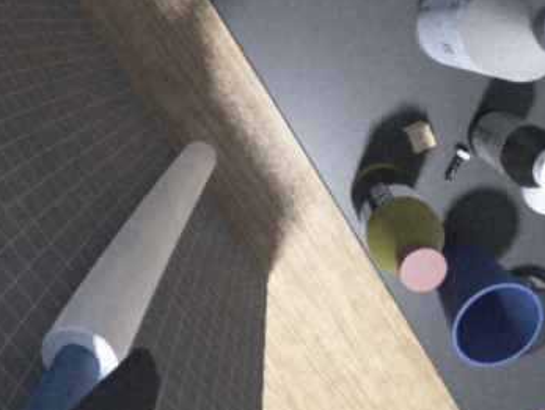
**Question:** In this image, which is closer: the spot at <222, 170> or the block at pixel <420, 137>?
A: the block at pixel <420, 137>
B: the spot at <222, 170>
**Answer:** A

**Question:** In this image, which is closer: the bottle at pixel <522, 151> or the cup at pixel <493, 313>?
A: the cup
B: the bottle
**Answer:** B

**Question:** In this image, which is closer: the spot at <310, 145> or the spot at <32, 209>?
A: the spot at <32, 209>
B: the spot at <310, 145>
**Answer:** B

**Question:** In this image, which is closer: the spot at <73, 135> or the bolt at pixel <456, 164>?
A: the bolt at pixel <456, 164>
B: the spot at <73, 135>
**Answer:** A

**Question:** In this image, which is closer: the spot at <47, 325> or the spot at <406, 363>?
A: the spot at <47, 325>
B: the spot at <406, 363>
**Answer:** A

